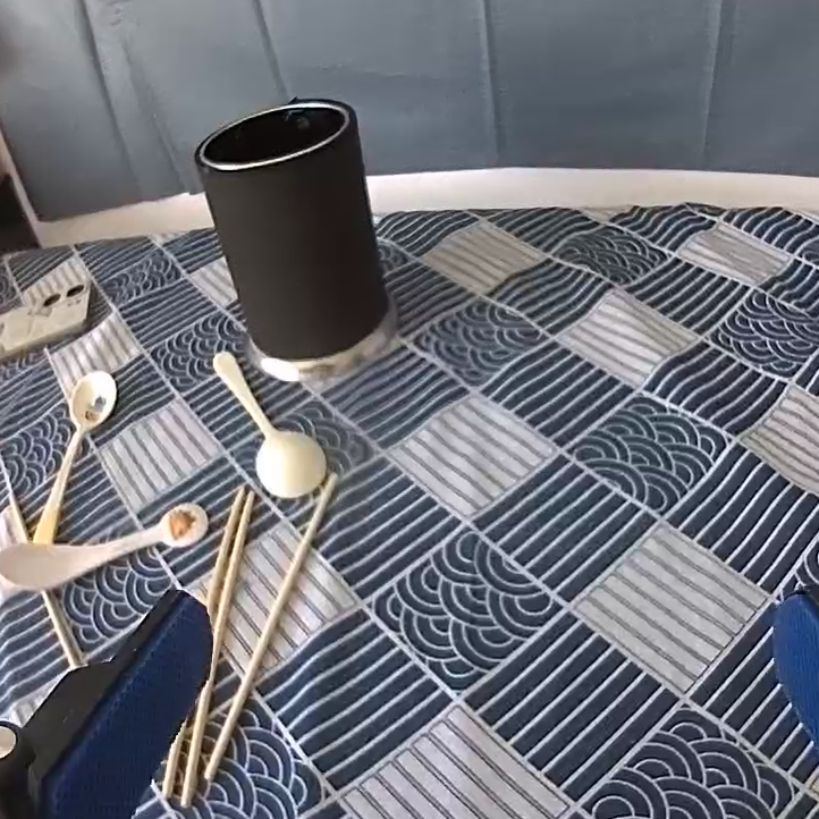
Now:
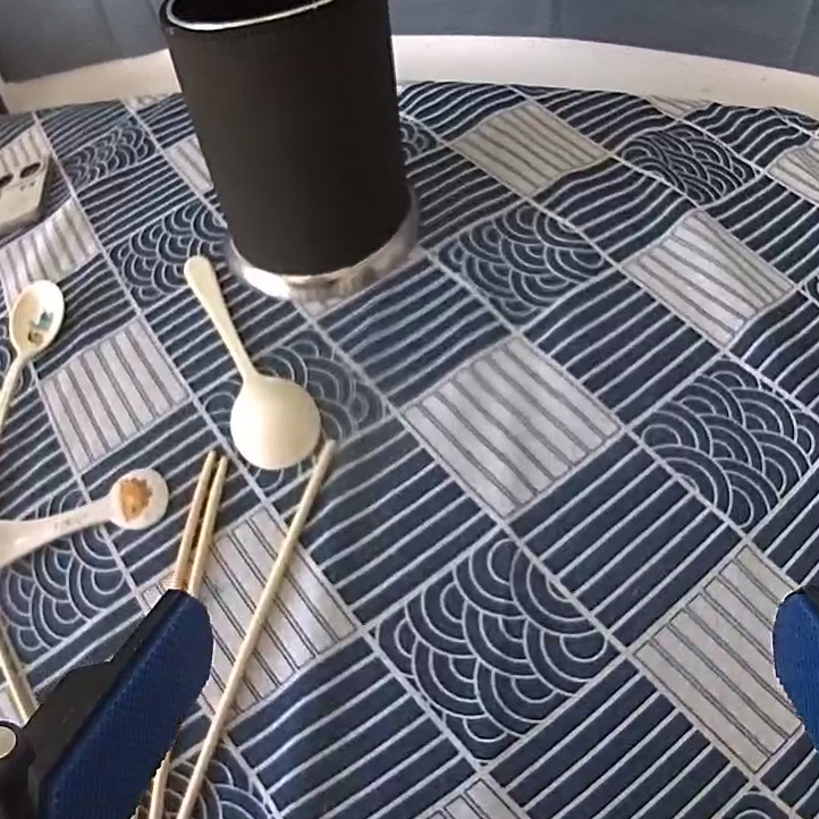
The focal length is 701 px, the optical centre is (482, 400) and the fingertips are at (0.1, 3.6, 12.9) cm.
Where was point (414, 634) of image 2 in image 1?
[401, 603]
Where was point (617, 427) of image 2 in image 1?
[554, 449]
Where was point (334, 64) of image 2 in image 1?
[324, 195]
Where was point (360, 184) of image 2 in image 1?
[349, 285]
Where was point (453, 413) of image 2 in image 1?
[427, 450]
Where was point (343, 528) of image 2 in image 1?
[344, 533]
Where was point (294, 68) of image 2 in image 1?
[295, 199]
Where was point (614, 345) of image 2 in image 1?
[551, 393]
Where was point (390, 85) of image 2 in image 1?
[368, 213]
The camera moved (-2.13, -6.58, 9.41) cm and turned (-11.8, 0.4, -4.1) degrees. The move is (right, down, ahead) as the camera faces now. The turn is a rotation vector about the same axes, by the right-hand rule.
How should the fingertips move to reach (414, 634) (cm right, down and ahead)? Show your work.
Match in image 1: (401, 603)
Lens distortion: small
Corrected for the turn = (401, 603) rotated by (11.8, -0.4, 4.1) degrees = (390, 447)
Disparity in y = 447 - 634 = -187 px
Pixels from centre = 447 - 400 = 47 px
Depth = (focal length * move down - pixels from centre * move ahead) / disparity = (701 * (-6.58) - 47 * 9.41) / (-187) = (-4612.58 - 442.27) / (-187) = -5054.85 / (-187) = 27.0 cm
Right of the camera ~ -2.7 cm
Down from the camera ~ 9.4 cm
Offset = (right, down, depth) - fingertips = (-2.7, 9.4, 27.0) - (0.1, 3.6, 12.9) = (-2.8, 5.8, 14.1) cm
Between the fingers? no
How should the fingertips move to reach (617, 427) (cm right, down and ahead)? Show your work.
Match in image 1: (554, 449)
Lens distortion: small
Corrected for the turn = (554, 449) rotated by (11.8, -0.4, 4.1) degrees = (551, 309)
Disparity in y = 309 - 427 = -118 px
Pixels from centre = 309 - 400 = -91 px
Depth = (focal length * move down - pixels from centre * move ahead) / disparity = (701 * (-6.58) - (-91) * 9.41) / (-118) = (-4612.58 - (-856.31)) / (-118) = -3756.27 / (-118) = 31.8 cm
Right of the camera = (x - centre x) * depth / focal length = (617 - 482) * 31.8 / 701 = 6.1 cm
Down from the camera = (y - centre y) * depth / focal length = (427 - 400) * 31.8 / 701 = 1.2 cm
Offset = (right, down, depth) - fingertips = (6.1, 1.2, 31.8) - (0.1, 3.6, 12.9) = (6.0, -2.4, 18.9) cm
Between the fingers? no
